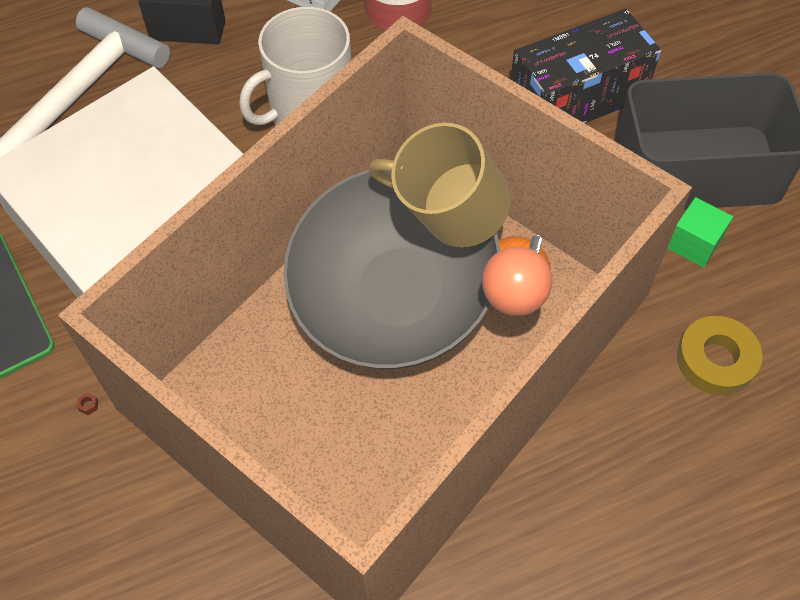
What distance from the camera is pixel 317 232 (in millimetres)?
909

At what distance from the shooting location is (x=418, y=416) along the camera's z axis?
0.871 meters

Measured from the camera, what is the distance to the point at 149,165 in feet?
3.049

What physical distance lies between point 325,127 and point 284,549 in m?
0.359

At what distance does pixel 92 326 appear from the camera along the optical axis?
2.388ft

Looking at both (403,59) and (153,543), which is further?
(403,59)

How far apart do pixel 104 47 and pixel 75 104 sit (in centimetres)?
7.0

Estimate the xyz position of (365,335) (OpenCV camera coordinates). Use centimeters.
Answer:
(-3.1, 3.2, 89.5)

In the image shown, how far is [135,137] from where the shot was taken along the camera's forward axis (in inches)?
37.27

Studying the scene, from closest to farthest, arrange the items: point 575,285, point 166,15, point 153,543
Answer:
point 153,543 → point 575,285 → point 166,15

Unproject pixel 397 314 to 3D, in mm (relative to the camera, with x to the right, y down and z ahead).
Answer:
(-2, 13, 904)

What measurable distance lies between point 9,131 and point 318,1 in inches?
14.20

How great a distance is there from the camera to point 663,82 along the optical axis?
0.965 m

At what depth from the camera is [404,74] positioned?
92.7 centimetres

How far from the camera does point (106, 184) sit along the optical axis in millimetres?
919

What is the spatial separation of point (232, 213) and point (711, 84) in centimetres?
49.1

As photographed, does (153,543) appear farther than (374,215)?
No

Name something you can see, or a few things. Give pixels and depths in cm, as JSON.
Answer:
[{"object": "mug", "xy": [445, 180], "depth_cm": 88.0}, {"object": "box", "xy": [111, 176], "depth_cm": 92.3}]
